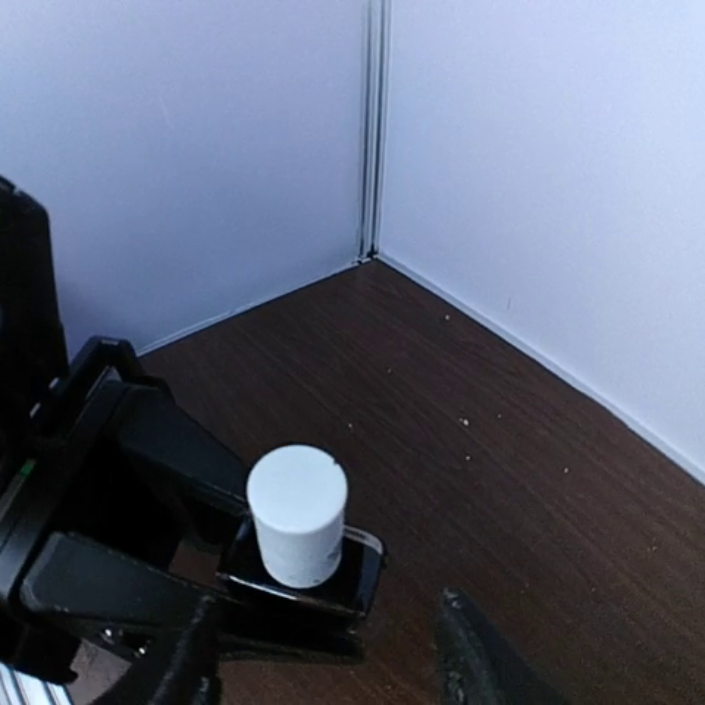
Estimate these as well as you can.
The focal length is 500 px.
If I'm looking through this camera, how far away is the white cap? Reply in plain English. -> The white cap sits 7.6 centimetres from the camera.
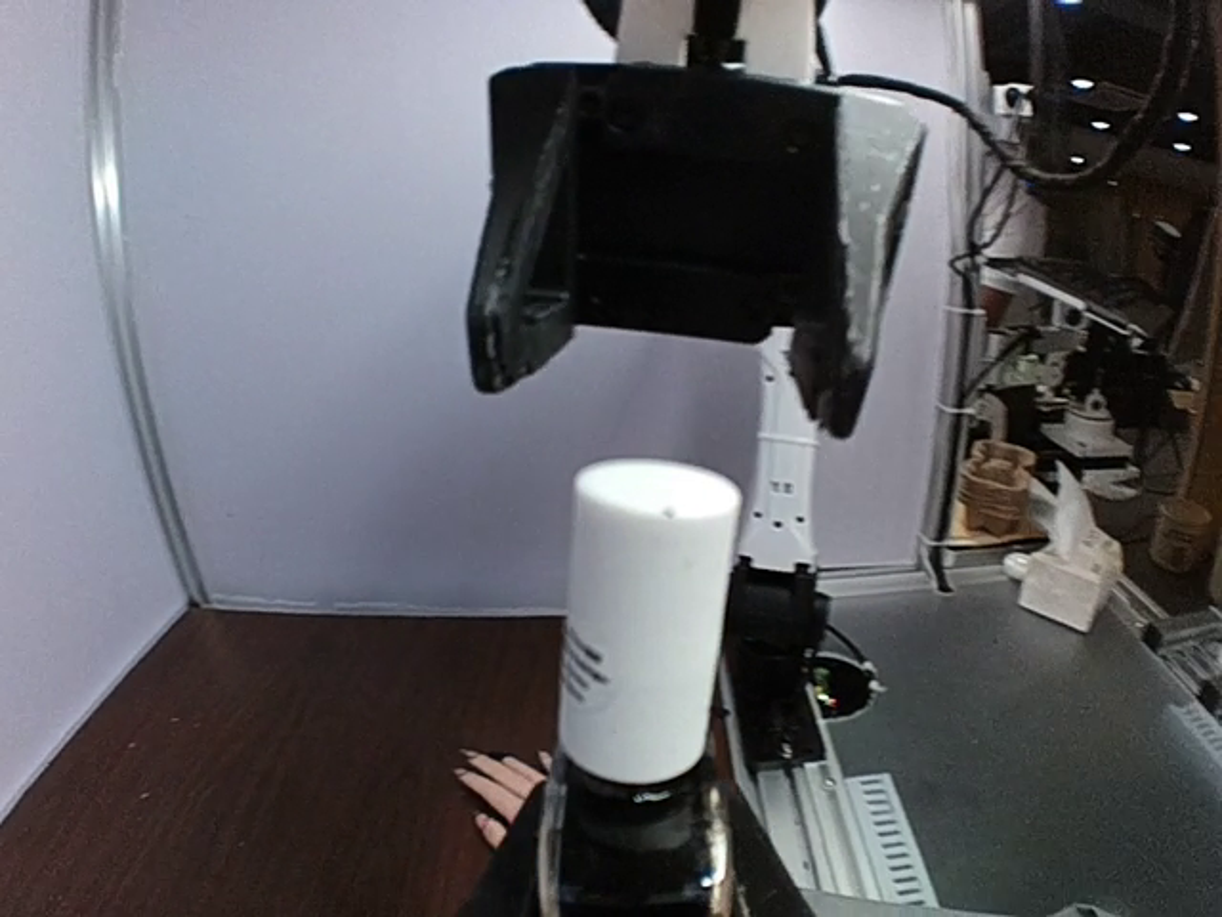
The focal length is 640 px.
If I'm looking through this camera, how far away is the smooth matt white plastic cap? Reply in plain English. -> The smooth matt white plastic cap sits 5.3 centimetres from the camera.
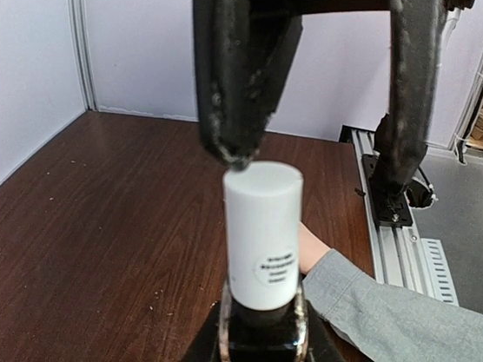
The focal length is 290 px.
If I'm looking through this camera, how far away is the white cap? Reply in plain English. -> The white cap sits 5.1 centimetres from the camera.
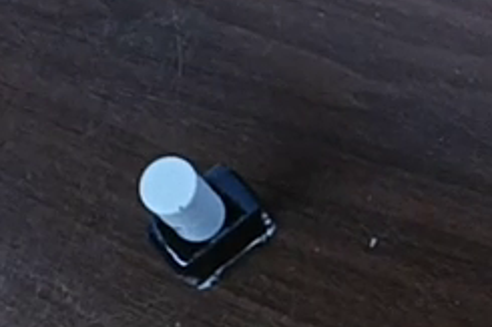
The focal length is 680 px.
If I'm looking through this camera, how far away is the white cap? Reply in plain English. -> The white cap sits 17.1 centimetres from the camera.
